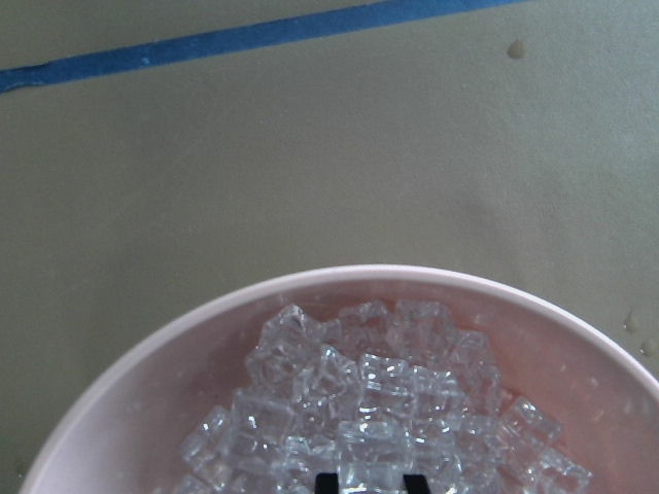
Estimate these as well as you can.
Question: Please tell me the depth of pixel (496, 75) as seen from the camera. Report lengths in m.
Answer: 0.211 m

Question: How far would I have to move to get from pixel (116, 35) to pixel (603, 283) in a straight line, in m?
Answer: 0.245 m

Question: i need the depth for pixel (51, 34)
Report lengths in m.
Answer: 0.207 m

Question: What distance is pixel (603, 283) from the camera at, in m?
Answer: 0.220 m

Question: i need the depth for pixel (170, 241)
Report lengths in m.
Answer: 0.215 m

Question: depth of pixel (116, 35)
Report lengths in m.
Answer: 0.207 m

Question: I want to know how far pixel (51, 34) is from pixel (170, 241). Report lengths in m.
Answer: 0.103 m

